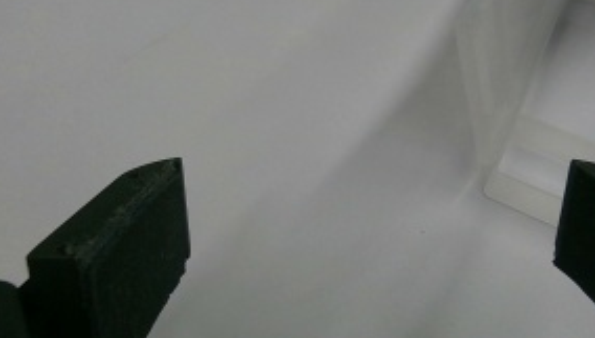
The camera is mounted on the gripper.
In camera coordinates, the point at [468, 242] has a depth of 0.20 m.
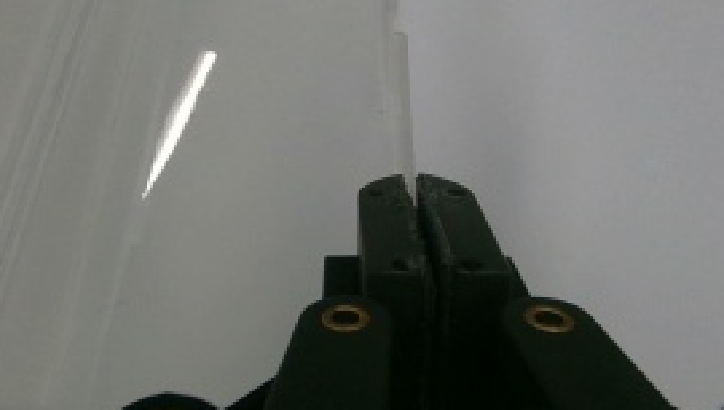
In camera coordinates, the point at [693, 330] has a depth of 0.14 m.
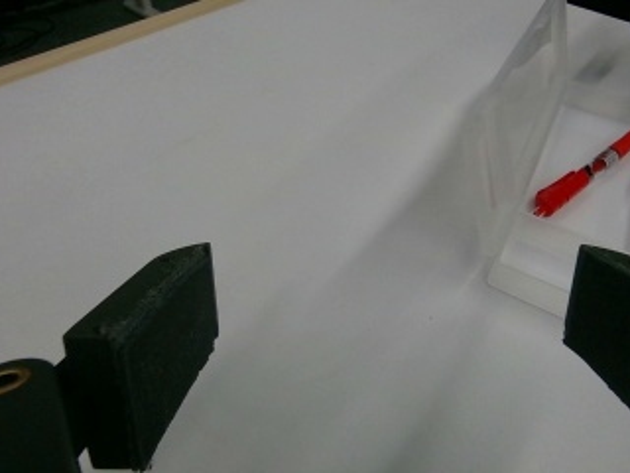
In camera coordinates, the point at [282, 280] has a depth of 0.22 m.
